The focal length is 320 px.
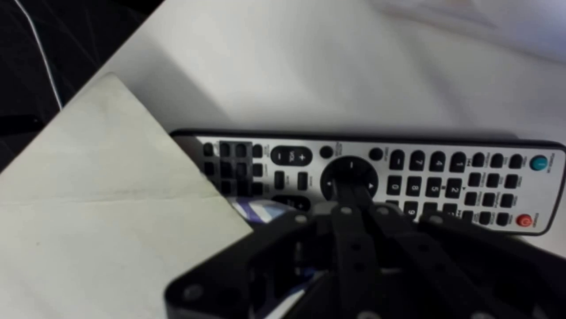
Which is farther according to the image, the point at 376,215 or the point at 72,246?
the point at 72,246

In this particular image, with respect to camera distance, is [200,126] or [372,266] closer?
[372,266]

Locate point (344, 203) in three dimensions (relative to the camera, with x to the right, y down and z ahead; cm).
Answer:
(2.5, 1.7, 13.5)

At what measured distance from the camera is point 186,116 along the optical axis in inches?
7.52

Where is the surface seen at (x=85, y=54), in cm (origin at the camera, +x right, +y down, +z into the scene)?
(-56.5, -30.1, 91.6)

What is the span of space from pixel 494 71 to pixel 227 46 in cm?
14.4

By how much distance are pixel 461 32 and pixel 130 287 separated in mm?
218

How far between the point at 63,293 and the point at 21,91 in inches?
41.78

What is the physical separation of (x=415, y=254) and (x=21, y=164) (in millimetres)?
188

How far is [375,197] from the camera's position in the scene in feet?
0.58

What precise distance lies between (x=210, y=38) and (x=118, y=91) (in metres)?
0.06

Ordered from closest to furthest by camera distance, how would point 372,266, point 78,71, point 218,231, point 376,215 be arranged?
point 372,266 → point 376,215 → point 218,231 → point 78,71

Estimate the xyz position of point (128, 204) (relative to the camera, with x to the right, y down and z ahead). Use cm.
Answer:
(-8.0, 2.2, 16.6)

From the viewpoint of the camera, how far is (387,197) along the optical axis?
0.18 metres

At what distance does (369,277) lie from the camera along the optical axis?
0.275 feet

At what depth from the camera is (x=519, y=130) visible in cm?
17.9

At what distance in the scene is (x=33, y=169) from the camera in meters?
0.17

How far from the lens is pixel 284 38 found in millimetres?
176

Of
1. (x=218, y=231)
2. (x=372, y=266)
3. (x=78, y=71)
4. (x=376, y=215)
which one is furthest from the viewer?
(x=78, y=71)

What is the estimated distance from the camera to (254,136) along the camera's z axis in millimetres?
175

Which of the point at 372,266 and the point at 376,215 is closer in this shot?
the point at 372,266

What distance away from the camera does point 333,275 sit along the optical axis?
0.09m

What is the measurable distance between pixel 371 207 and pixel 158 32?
0.15 metres
